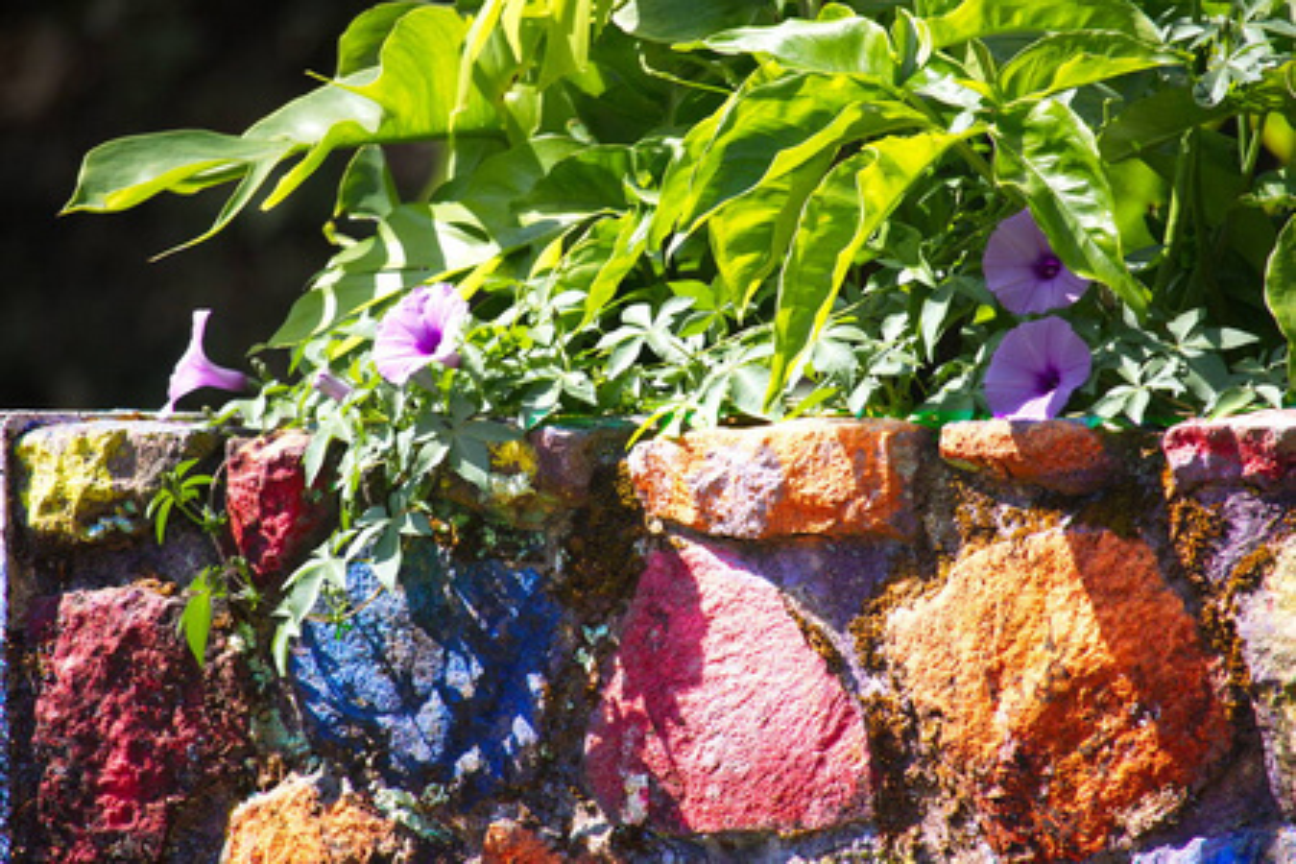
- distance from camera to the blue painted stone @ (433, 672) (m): 1.4
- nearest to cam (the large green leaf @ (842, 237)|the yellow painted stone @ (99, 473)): large green leaf
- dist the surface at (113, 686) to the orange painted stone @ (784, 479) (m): 0.5
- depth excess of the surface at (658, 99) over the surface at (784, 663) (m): 0.4
